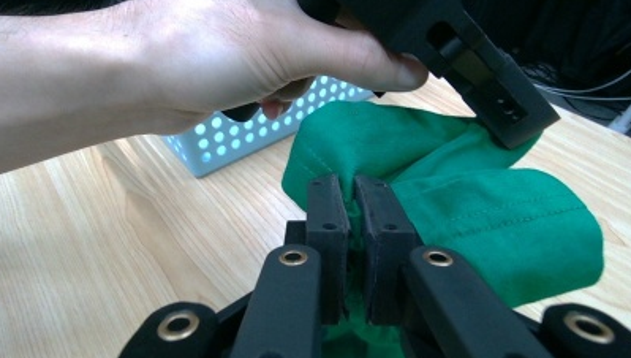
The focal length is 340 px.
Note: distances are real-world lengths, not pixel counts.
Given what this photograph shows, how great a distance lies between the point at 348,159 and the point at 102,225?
23.7 cm

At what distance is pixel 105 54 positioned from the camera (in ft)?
0.40

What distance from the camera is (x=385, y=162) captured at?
137mm

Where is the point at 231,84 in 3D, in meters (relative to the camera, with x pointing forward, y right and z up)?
(0.131, -0.032, 0.036)

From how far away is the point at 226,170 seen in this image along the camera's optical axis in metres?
0.32

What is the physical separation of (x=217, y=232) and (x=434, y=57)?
213 mm

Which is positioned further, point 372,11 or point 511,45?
point 511,45

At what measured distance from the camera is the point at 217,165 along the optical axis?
316mm

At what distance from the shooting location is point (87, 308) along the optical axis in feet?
0.74

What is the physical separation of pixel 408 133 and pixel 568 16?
6.556 feet

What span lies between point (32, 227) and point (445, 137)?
308 mm

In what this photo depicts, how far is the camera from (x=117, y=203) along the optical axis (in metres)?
0.29

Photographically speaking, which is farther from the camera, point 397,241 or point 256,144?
point 256,144

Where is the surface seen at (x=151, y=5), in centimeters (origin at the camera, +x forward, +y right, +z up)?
(12.9, -6.2, 6.6)

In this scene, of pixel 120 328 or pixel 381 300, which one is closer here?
pixel 381 300

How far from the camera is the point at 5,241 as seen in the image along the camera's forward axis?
257mm

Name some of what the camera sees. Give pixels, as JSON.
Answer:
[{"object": "green cloth", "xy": [487, 209]}]

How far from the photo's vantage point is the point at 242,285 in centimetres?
24.1
